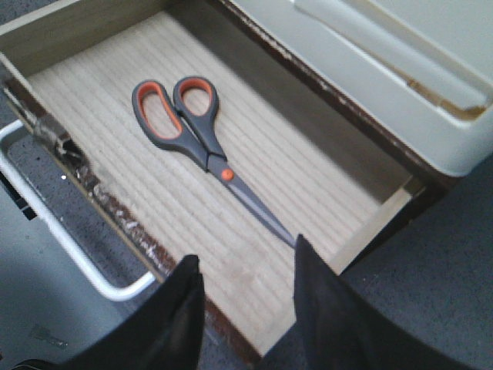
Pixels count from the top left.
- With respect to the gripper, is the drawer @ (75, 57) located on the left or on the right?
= left
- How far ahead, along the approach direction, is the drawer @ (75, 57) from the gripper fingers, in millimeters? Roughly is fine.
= 270
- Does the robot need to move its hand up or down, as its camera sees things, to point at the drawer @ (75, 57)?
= up
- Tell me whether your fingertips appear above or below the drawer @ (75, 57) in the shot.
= below
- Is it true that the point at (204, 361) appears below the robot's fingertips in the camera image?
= yes
